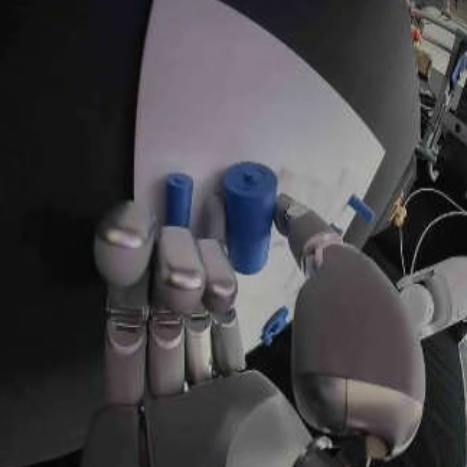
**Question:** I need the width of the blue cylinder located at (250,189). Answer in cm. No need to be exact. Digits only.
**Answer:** 3

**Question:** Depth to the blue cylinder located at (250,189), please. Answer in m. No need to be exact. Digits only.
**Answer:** 0.11

